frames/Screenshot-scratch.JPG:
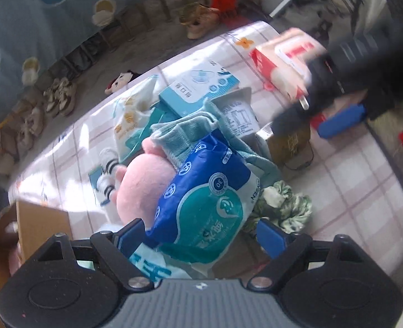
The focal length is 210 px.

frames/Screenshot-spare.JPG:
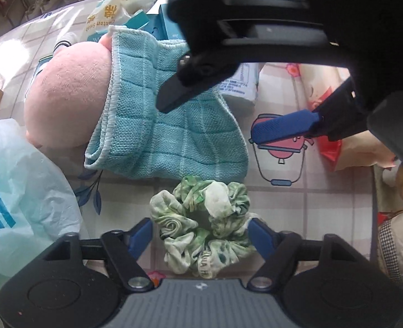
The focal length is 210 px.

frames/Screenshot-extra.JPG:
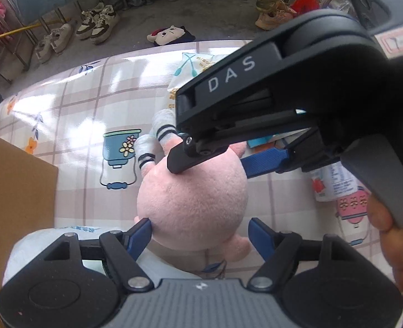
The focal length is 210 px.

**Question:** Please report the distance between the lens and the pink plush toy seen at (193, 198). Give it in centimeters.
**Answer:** 14.1 cm

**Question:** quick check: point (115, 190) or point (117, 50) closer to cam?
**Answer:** Point (115, 190)

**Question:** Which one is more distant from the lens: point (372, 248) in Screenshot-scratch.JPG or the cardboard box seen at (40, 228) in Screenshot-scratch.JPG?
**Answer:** The cardboard box seen at (40, 228) in Screenshot-scratch.JPG

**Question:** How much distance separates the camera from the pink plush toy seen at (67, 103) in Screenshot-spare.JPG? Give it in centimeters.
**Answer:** 12.6 cm

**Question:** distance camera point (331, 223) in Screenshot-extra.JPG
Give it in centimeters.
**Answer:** 20.4 cm

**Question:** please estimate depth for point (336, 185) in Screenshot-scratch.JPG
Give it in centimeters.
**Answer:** 22.5 cm

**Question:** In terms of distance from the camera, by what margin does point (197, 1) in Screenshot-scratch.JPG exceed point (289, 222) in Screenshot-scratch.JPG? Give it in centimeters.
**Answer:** 91.8 cm

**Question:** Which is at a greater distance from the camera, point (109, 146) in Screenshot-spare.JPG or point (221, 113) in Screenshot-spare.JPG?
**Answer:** Point (221, 113) in Screenshot-spare.JPG

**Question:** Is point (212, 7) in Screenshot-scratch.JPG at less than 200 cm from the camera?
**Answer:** Yes

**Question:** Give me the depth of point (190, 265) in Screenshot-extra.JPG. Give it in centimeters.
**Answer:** 19.7 cm

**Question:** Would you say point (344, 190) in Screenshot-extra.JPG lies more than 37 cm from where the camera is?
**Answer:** No

